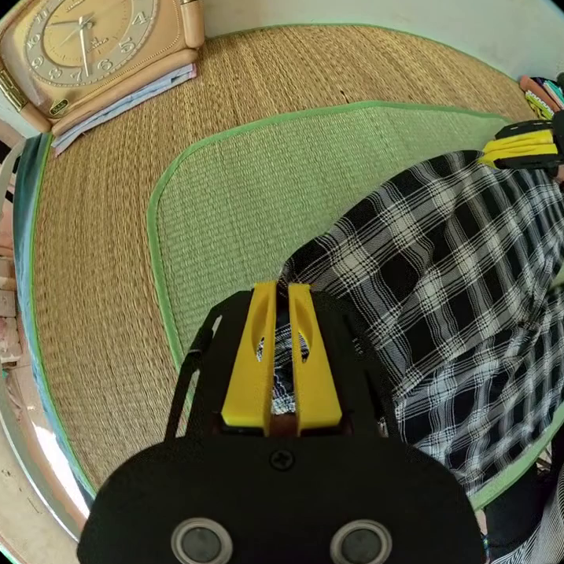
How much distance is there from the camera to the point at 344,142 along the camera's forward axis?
0.781 ft

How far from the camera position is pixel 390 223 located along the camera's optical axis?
21.6cm

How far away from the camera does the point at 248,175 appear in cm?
23.5

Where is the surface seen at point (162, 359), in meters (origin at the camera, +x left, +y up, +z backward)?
(0.132, -0.083, -0.214)

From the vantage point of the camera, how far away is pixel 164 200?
0.23 meters

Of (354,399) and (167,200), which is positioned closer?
(354,399)

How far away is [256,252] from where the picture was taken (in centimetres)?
22.5

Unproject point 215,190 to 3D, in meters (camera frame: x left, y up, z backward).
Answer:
(0.074, 0.103, -0.233)

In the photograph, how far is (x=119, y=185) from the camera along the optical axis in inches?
9.37

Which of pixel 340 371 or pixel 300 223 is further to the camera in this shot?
pixel 300 223

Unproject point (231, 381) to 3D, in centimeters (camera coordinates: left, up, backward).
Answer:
(1.7, -3.4, -7.0)

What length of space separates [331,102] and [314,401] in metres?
0.34

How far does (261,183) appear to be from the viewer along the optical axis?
234 mm

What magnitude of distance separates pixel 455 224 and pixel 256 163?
251mm

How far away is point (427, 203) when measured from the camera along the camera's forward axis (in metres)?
0.22

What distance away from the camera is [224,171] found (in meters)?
0.24

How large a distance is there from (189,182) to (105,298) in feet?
0.58

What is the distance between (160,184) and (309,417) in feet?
0.94

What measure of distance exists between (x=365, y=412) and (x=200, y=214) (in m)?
0.24

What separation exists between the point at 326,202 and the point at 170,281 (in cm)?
18.9
